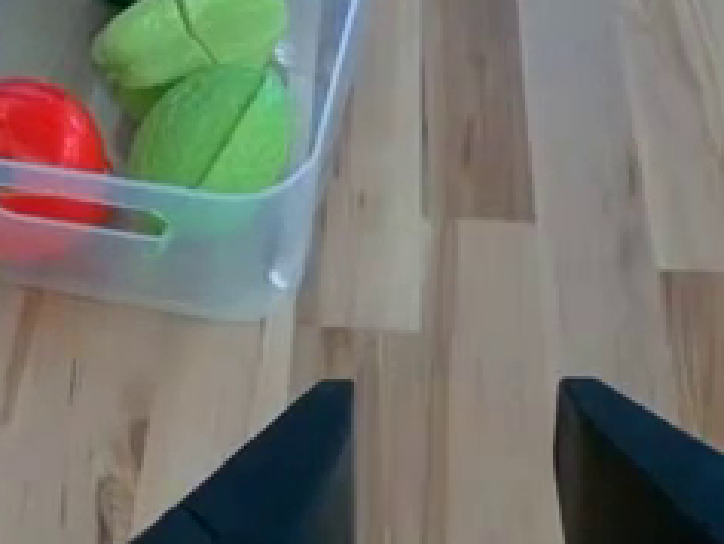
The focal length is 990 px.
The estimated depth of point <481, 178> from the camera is 383 millimetres.
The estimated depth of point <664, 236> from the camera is 373 millimetres.
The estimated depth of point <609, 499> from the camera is 87 millimetres.
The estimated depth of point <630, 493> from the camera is 81 millimetres.
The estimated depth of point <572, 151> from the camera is 394 millimetres.
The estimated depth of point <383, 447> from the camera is 321 millimetres.
